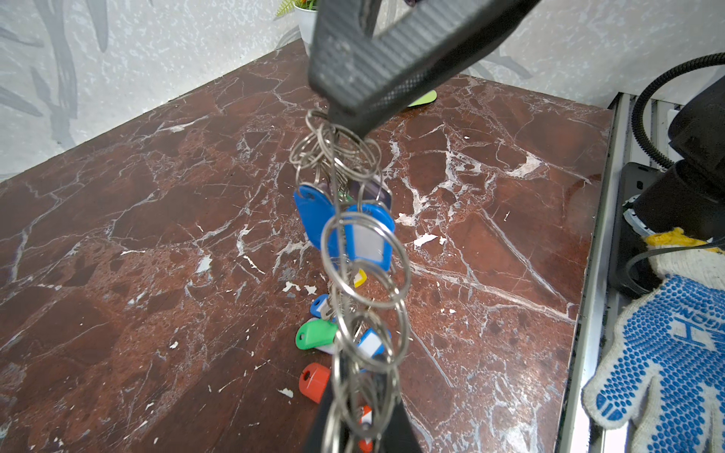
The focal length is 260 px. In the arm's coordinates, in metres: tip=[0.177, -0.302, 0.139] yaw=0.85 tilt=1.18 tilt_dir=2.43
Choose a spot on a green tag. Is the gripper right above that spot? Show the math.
Green tag: pixel (315, 334)
Going straight down, the gripper lands at: (359, 372)
Gap right in the picture ≈ -0.040 m
Gap up in the picture ≈ 0.056 m
Picture right, in the arm's axes = (cos(yaw), sin(yaw)) = (cos(0.85), sin(0.85)) = (0.660, 0.751)
Picture up, in the arm's axes = (-sin(yaw), cos(yaw)) = (-0.751, 0.660)
Move = gap right · picture right + gap up · picture up = -0.040 · (0.660, 0.751) + 0.056 · (-0.751, 0.660) = (-0.068, 0.007) m
New position = tip + move = (0.177, -0.302) + (-0.068, 0.007) = (0.109, -0.295) m
Distance to move = √((-0.068)² + 0.007²) = 0.068 m
Lined up (within 0.02 m)? 0.068 ≥ 0.02, so no
